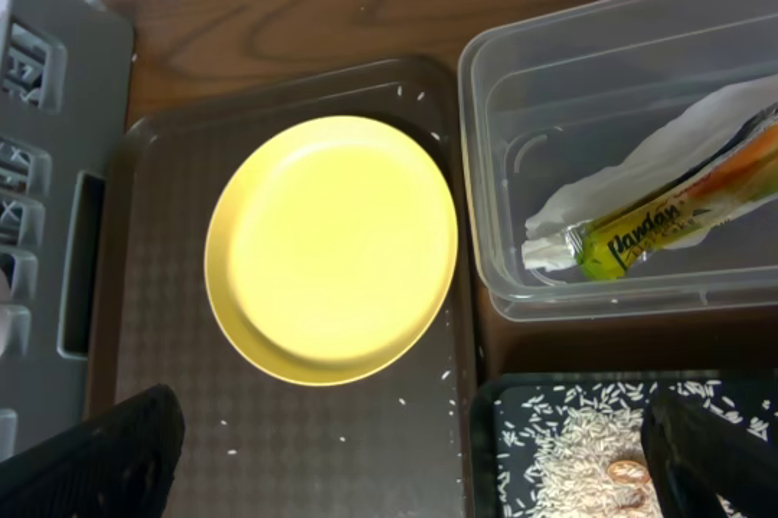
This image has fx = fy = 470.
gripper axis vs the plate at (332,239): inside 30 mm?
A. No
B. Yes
A
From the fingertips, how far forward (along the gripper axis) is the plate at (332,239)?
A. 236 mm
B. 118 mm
A
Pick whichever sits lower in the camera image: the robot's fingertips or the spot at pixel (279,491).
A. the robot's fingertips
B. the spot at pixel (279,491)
B
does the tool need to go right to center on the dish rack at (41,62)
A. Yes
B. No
B
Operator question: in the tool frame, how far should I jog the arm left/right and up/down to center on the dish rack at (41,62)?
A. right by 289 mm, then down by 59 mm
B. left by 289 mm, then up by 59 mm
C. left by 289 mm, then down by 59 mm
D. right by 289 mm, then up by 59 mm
B
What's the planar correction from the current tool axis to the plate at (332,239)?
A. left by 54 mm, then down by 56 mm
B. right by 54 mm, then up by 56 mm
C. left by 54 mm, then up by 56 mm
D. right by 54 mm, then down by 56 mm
A
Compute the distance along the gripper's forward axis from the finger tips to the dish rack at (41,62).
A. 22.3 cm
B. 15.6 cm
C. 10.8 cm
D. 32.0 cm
D
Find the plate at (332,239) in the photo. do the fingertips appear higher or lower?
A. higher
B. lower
B
